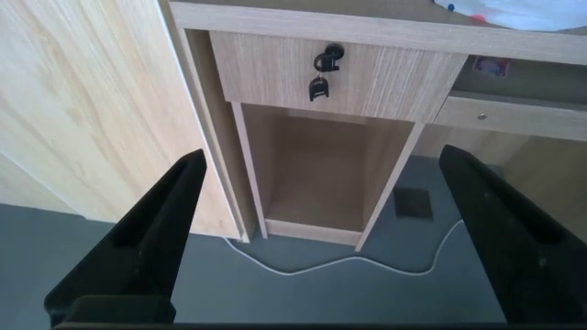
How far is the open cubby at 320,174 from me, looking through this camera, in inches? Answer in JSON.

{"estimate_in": 34.8}

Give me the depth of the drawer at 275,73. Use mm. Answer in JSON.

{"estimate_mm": 382}

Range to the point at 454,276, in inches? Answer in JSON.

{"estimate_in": 34.6}

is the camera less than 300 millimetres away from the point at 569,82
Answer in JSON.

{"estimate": false}

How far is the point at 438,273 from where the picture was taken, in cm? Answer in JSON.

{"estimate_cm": 88.2}

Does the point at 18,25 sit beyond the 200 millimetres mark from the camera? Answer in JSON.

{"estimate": true}

